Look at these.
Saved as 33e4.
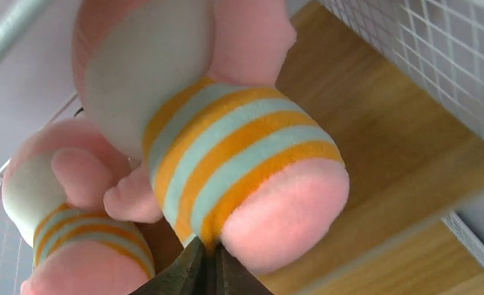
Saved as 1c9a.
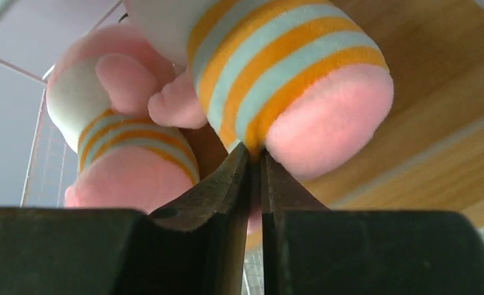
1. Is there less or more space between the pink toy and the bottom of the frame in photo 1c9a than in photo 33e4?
more
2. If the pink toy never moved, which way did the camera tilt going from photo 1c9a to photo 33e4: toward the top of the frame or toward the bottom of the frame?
toward the top of the frame
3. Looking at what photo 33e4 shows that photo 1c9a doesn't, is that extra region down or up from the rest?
up
